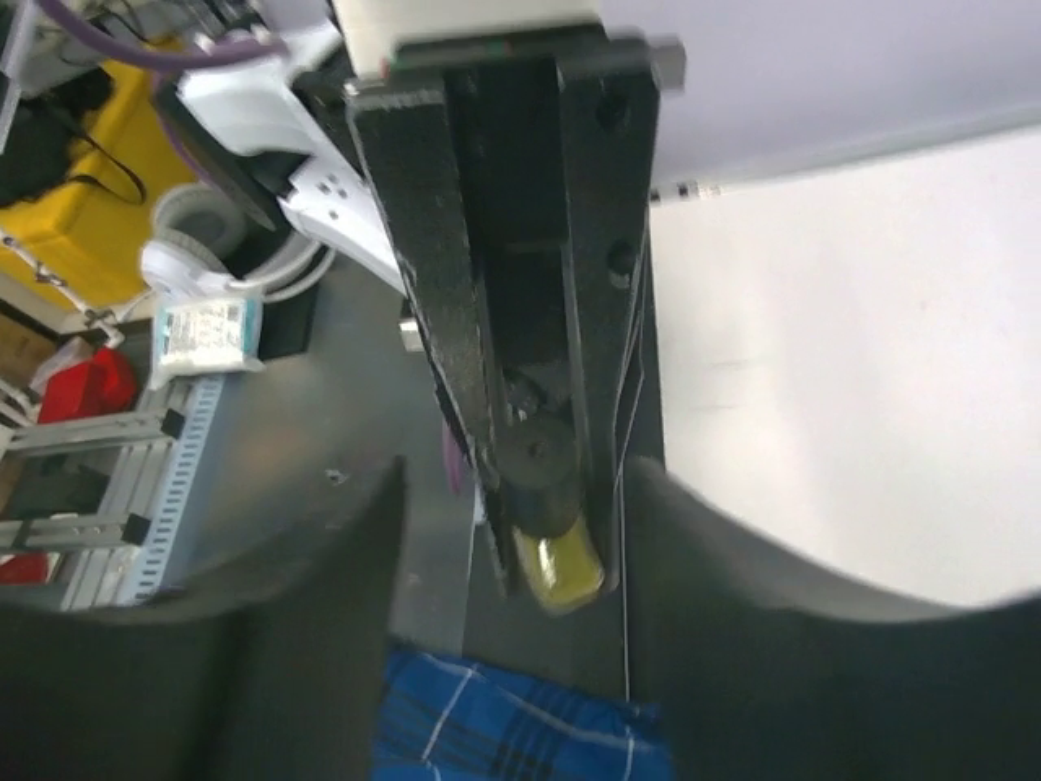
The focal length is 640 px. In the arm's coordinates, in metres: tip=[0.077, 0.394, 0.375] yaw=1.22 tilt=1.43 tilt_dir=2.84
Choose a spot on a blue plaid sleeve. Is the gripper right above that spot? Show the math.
Blue plaid sleeve: at (461, 719)
Going straight down, the gripper lands at: (516, 473)
Error right in the image ≈ -0.142 m
Error up in the image ≈ -0.030 m
Image right, in the arm's axes = (cos(yaw), sin(yaw)) = (cos(1.22), sin(1.22)) = (0.344, 0.939)
Image up, in the arm's axes = (-sin(yaw), cos(yaw)) = (-0.939, 0.344)
Move = error right × image right + error up × image up = -0.142 × (0.344, 0.939) + (-0.030) × (-0.939, 0.344) = (-0.021, -0.144) m
New position = tip + move = (0.077, 0.394) + (-0.021, -0.144) = (0.056, 0.250) m
Length of the move = √((-0.021)² + (-0.144)²) = 0.146 m
Lined up (within 0.02 m)? 0.146 ≥ 0.02, so no
